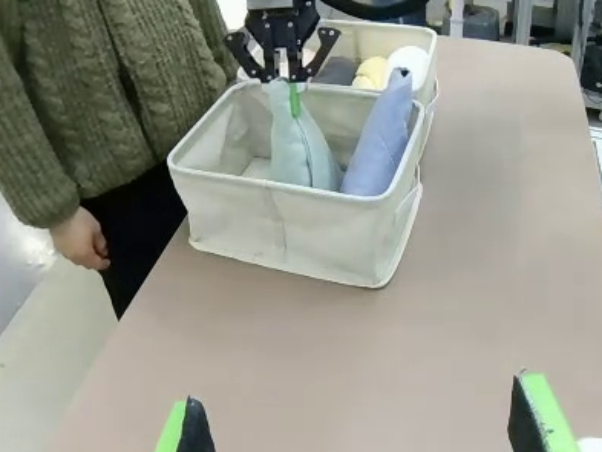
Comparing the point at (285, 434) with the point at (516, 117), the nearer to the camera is the point at (285, 434).
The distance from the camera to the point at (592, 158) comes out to 820 mm.
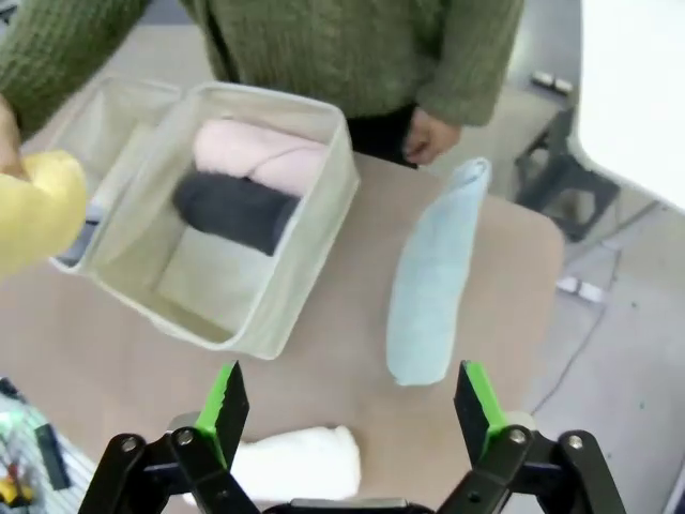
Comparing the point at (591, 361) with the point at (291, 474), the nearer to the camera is the point at (291, 474).
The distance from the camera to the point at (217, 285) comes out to 512 mm.
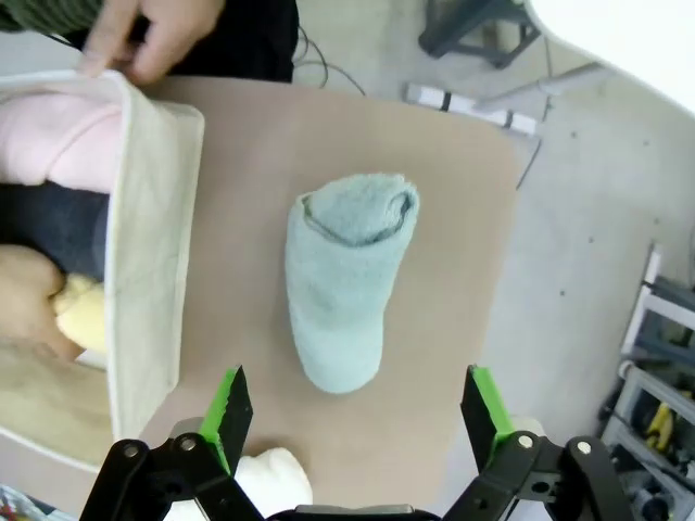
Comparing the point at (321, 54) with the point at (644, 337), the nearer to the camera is the point at (321, 54).
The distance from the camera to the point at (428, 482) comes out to 432 mm.
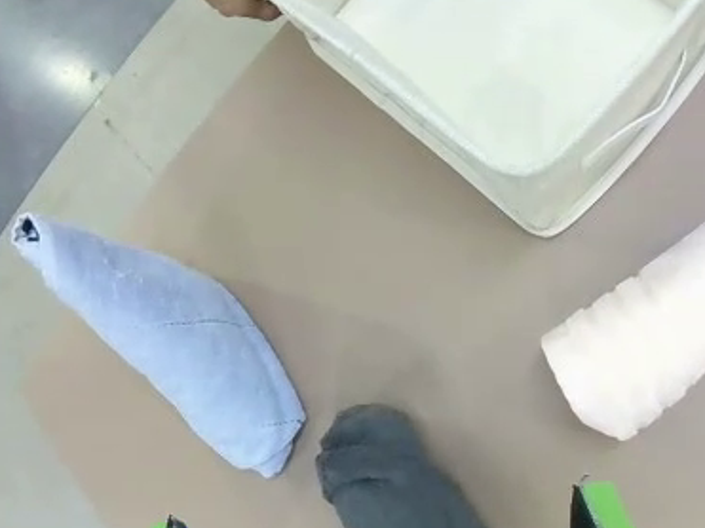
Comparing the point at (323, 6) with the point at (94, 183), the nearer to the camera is the point at (323, 6).
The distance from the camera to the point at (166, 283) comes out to 484 mm.
